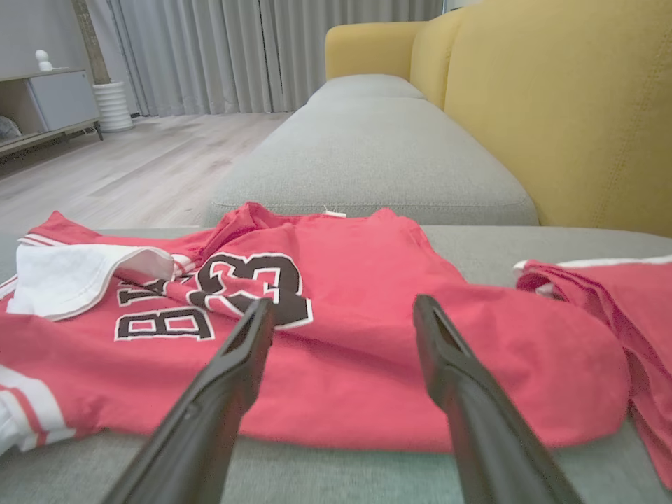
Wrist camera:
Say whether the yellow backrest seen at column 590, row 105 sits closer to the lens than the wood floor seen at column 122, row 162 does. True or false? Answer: true
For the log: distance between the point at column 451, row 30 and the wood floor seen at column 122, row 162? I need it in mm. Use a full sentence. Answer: The segment joining the point at column 451, row 30 and the wood floor seen at column 122, row 162 has a length of 1899 millimeters.
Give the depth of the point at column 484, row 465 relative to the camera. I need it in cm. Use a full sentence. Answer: The point at column 484, row 465 appears at a camera distance of 5.9 centimeters.
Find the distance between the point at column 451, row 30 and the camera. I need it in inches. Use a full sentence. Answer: From the lens, the point at column 451, row 30 is about 54.1 inches away.
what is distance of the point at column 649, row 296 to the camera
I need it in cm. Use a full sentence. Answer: The distance between the lens and the point at column 649, row 296 is 17.7 centimeters.
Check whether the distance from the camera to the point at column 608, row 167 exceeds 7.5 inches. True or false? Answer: true
